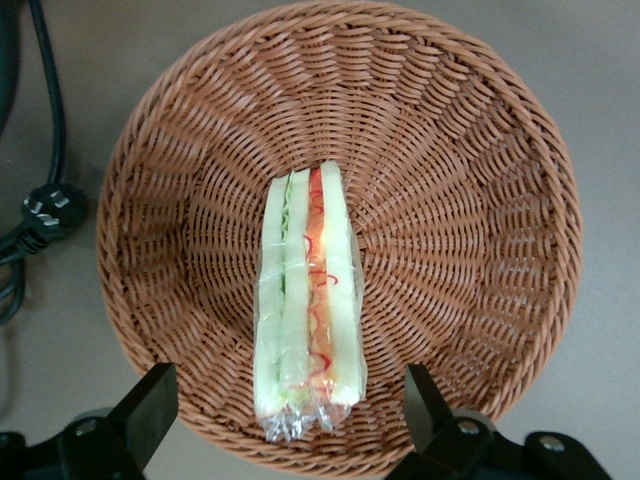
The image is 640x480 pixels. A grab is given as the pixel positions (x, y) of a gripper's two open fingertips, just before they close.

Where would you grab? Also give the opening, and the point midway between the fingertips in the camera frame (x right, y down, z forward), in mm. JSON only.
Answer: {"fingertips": [[241, 341], [378, 316]], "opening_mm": 71, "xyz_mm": [-7, 43, 198]}

